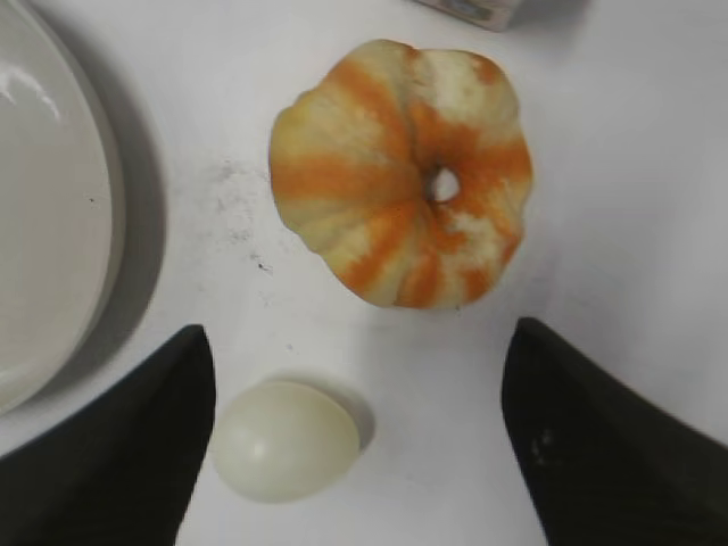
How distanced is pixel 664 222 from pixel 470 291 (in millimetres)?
84

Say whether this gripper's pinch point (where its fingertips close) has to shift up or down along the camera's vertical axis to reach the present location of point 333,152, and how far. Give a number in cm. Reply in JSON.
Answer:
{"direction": "up", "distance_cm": 5.5}

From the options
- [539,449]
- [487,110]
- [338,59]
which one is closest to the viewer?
[539,449]

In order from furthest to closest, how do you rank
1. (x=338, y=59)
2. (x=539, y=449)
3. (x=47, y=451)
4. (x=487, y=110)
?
1. (x=338, y=59)
2. (x=487, y=110)
3. (x=539, y=449)
4. (x=47, y=451)

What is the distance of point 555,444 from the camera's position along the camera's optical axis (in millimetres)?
96

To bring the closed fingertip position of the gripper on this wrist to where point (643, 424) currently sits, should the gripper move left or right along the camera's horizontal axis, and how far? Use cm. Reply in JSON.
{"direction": "right", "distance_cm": 4.0}

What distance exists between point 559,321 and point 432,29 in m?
0.12

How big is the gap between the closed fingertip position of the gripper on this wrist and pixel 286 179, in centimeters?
7.5

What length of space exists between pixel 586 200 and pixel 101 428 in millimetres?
183

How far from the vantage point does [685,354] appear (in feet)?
0.70

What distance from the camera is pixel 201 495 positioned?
0.792ft

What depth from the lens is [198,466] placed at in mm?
112

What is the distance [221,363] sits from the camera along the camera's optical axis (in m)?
0.23

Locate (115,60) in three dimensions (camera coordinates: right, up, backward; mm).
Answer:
(-97, 74, -218)

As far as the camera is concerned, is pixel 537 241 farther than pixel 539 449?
Yes

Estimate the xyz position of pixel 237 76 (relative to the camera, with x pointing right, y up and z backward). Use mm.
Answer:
(-50, 67, -215)

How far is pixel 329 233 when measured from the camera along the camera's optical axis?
17.5 centimetres

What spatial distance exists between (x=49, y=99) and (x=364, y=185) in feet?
0.43

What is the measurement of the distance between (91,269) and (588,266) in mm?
192

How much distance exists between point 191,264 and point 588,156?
16.0cm

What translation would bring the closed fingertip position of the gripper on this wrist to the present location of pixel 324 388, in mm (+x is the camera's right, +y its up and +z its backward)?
(-16, -31, -109)

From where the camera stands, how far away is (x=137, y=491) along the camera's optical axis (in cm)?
8.3

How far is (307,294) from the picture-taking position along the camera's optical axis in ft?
0.74

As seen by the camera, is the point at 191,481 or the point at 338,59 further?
the point at 338,59

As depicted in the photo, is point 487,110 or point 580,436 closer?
point 580,436

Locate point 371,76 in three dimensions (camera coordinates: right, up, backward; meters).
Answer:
(0.001, 0.051, -0.163)

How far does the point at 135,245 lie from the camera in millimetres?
230
